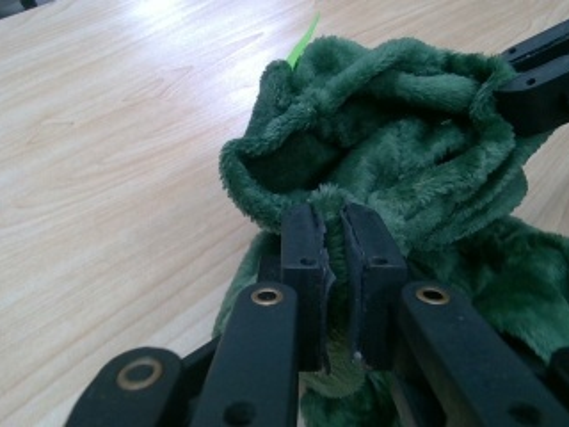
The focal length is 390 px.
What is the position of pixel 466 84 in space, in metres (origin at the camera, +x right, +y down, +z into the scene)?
(0.067, -0.047, 0.140)

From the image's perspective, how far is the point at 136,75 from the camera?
0.31 metres

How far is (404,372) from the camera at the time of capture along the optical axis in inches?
2.78

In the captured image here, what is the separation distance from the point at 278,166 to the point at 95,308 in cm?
12.8

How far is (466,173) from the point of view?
131 millimetres

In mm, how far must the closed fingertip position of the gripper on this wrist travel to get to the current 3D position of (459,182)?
56

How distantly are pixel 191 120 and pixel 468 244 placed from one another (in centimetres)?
19.8

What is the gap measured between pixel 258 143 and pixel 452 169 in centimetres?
6.8

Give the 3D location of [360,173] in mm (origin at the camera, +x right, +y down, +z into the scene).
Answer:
(26, -14, 135)

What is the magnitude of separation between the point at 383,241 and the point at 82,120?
0.27 meters

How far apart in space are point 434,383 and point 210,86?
280mm

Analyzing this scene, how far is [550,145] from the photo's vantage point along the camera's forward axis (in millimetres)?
250

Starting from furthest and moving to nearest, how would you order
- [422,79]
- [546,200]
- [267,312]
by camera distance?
1. [546,200]
2. [422,79]
3. [267,312]

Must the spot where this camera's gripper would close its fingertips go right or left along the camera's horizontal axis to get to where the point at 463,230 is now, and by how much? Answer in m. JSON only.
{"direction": "right", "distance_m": 0.059}

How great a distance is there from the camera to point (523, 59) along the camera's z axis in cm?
13.9

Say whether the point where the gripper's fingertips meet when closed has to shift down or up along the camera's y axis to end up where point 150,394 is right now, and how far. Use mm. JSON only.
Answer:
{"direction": "down", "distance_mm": 17}

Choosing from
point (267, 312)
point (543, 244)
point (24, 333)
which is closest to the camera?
point (267, 312)

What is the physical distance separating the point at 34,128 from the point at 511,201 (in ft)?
0.98

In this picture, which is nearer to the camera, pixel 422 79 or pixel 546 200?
pixel 422 79

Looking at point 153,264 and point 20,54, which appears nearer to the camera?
point 153,264

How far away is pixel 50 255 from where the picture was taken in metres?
0.21

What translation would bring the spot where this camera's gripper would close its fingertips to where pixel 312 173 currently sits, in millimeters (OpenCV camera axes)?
(0, -22, 31)

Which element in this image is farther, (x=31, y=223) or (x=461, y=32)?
(x=461, y=32)

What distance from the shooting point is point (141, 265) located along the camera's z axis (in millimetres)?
209

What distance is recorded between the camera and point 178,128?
26.9 centimetres

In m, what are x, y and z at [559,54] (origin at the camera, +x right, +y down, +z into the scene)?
(0.098, -0.057, 0.136)

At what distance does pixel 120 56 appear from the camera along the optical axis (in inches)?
12.72
